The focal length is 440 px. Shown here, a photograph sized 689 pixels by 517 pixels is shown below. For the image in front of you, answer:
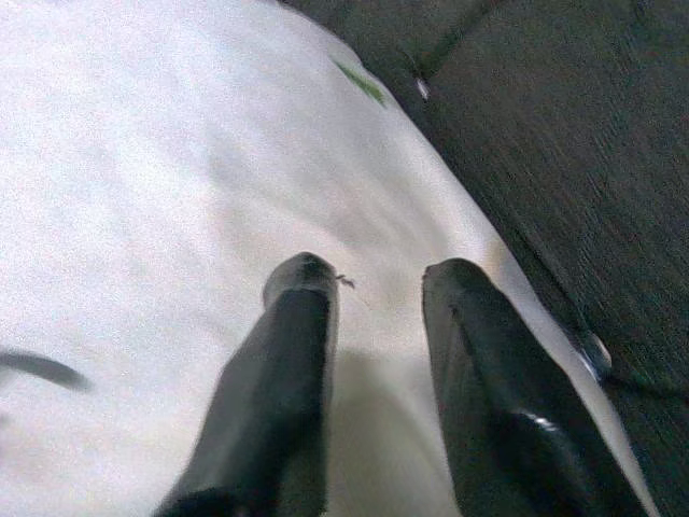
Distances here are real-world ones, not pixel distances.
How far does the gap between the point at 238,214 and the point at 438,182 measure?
148 millimetres

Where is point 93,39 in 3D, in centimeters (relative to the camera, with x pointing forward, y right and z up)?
(18.0, -10.3, 8.9)

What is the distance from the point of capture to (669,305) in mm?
166

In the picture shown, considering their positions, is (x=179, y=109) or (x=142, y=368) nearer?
(x=142, y=368)

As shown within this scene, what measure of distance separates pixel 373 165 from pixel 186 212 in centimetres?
12.5

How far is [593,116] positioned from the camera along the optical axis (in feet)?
0.662

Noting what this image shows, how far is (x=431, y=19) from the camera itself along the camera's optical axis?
0.324 meters

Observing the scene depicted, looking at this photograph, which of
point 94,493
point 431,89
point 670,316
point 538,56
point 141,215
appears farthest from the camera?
point 431,89

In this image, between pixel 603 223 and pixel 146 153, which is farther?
pixel 603 223

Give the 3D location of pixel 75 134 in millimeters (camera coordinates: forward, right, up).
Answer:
(145, -89, 40)

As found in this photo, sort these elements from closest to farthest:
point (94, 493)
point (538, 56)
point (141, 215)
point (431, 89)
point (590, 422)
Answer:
1. point (590, 422)
2. point (94, 493)
3. point (141, 215)
4. point (538, 56)
5. point (431, 89)

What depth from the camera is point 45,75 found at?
15.8 cm

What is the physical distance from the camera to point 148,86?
0.172 m

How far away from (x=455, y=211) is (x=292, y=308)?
0.184 meters

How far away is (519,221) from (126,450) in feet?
0.644

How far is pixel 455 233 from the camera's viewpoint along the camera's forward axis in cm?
22.7

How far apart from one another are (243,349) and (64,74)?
15.3cm

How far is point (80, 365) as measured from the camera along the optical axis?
9.9 cm

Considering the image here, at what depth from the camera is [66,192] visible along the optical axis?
124 mm

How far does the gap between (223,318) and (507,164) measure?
0.592ft

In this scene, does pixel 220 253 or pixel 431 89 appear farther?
pixel 431 89

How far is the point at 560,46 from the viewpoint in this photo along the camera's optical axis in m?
0.224

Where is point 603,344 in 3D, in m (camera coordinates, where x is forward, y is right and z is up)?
(0.184, 0.109, -0.038)
